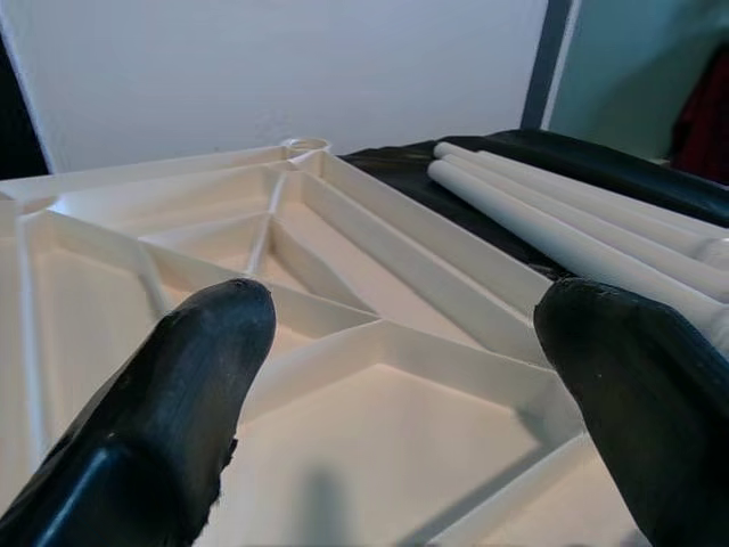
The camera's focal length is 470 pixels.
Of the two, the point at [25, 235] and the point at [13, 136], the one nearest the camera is the point at [25, 235].
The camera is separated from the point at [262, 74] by 591 mm.
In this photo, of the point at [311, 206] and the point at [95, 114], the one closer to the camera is the point at [311, 206].
